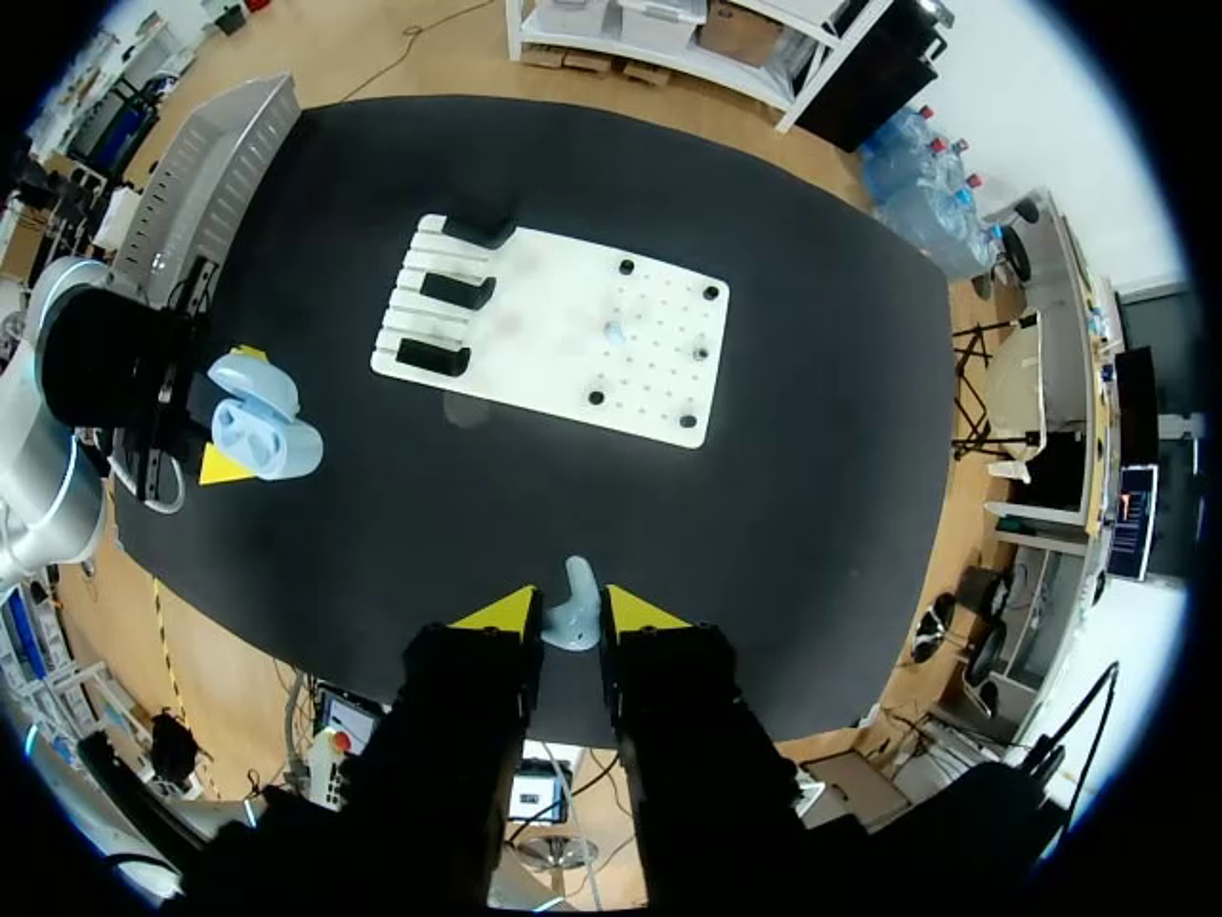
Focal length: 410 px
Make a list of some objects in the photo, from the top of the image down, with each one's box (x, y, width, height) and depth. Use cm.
white perforated board: [370, 216, 359, 233]; 32.8 cm
black plastic clip: [441, 216, 75, 34]; 29.6 cm
black plastic clip: [420, 273, 76, 38]; 29.6 cm
black plastic clip: [397, 338, 75, 40]; 30.0 cm

